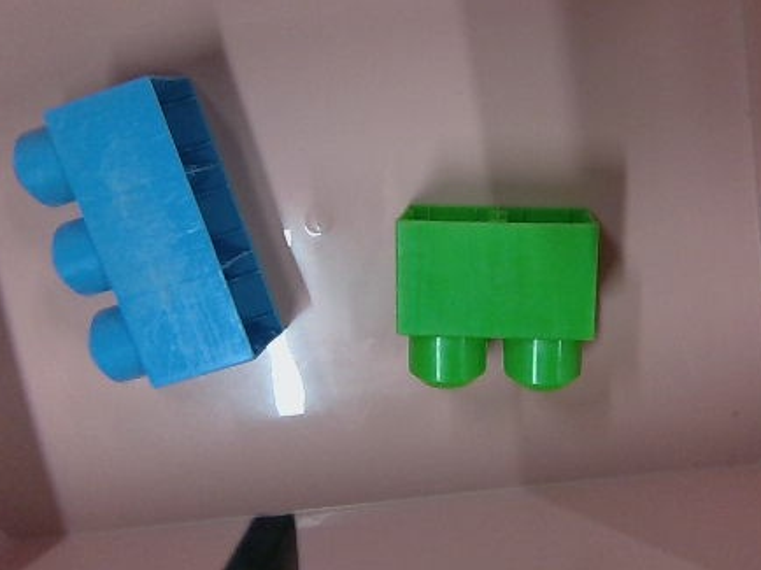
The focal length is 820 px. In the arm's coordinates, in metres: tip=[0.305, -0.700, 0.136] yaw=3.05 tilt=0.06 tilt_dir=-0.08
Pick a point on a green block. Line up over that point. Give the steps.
Green block: at (486, 274)
Going straight down, the gripper lands at: (536, 375)
Offset right in the image ≈ -0.015 m
Offset up in the image ≈ 0.035 m
Image right, in the arm's axes = (cos(yaw), sin(yaw)) = (cos(3.05), sin(3.05)) = (-0.996, 0.091)
Image up, in the arm's axes = (-sin(yaw), cos(yaw)) = (-0.091, -0.996)
Move = offset right × image right + offset up × image up = -0.015 × (-0.996, 0.091) + 0.035 × (-0.091, -0.996) = (0.012, -0.036) m
New position = tip + move = (0.305, -0.700) + (0.012, -0.036) = (0.317, -0.736) m
Distance to move = √(0.012² + (-0.036)²) = 0.038 m
Lined up to begin with (within 0.02 m)? 0.038 ≥ 0.02, so no
